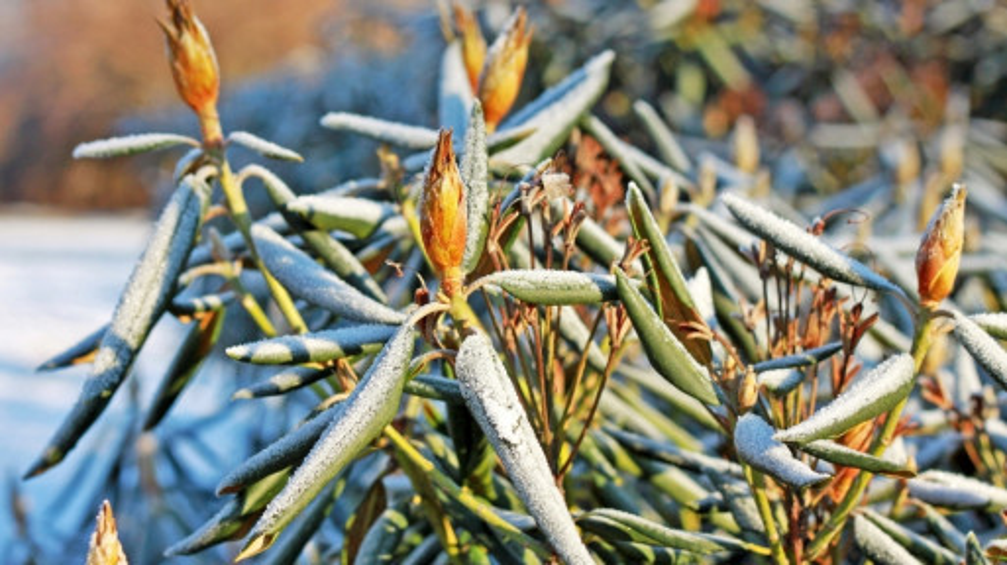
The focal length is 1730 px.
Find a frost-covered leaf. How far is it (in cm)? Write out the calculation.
Location: (134, 314)
Opposite edges: (32, 475), (201, 181)
Span in pixels = √((201 - 32)² + (475 - 181)²) = 339 px
Real span ≈ 8.8 cm
Distance from the camera = focal length · real span / span in pixels = 1730 · 8.8 / 339 = 44.9 cm
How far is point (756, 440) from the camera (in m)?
0.389
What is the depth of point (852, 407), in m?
0.378
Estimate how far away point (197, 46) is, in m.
0.452
